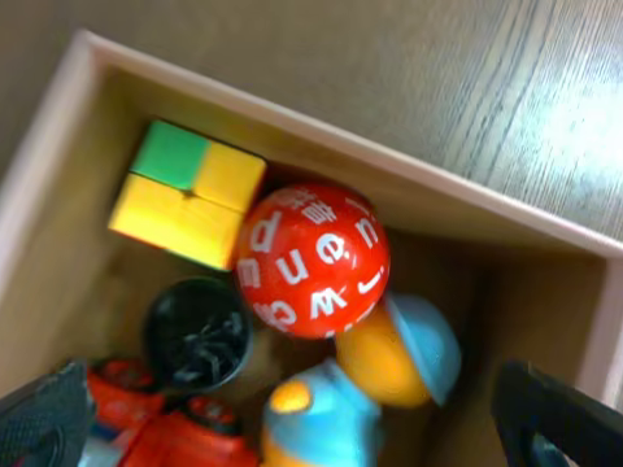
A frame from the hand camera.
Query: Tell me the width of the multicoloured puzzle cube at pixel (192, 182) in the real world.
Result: 5.1 cm
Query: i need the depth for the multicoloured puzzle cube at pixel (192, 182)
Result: 17.7 cm
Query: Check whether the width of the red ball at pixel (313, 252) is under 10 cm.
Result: yep
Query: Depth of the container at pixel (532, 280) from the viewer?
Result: 17.4 cm
